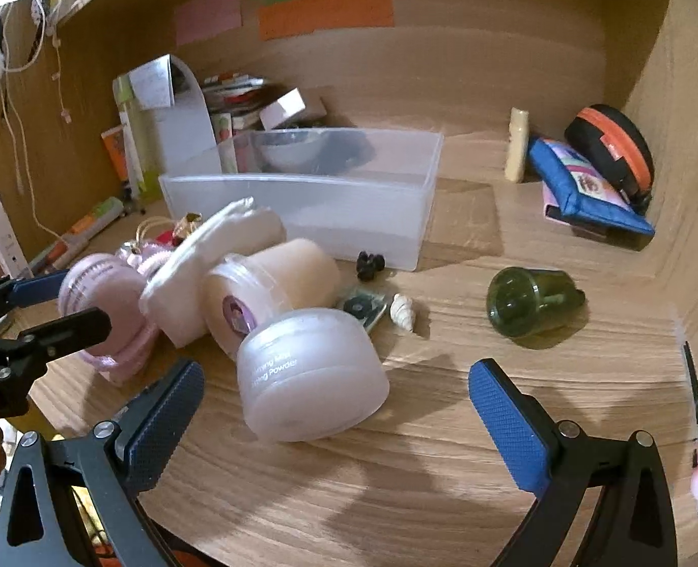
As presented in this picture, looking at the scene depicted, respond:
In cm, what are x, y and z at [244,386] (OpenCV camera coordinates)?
(-4.3, 4.3, 12.1)

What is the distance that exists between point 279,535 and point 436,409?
0.10m

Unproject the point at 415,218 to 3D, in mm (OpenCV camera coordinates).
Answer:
(45, -44, 209)

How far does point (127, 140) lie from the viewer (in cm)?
35.7

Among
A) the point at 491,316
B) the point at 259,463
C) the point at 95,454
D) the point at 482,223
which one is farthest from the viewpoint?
the point at 482,223

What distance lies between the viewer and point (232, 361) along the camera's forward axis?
0.609 ft

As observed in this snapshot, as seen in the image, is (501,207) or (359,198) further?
(501,207)

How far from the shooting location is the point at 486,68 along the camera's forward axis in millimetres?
325

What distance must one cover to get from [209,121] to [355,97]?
0.21 m

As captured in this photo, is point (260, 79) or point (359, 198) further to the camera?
point (260, 79)

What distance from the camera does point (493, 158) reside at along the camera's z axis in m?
0.41

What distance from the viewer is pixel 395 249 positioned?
0.23 meters

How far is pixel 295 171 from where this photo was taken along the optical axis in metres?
0.40

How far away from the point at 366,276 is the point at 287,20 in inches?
16.47

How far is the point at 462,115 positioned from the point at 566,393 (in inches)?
15.20

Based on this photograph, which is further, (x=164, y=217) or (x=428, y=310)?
(x=164, y=217)

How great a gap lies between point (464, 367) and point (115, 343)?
212mm

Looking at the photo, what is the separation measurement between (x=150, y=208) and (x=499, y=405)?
1.634 ft

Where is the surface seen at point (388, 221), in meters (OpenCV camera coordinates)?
(0.028, -0.043, 0.216)

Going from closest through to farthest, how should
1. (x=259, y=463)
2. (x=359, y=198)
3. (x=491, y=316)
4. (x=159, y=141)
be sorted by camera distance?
1. (x=259, y=463)
2. (x=491, y=316)
3. (x=359, y=198)
4. (x=159, y=141)

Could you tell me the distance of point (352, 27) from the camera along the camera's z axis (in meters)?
0.34

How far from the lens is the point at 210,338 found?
201 millimetres

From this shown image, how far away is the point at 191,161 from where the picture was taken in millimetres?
298
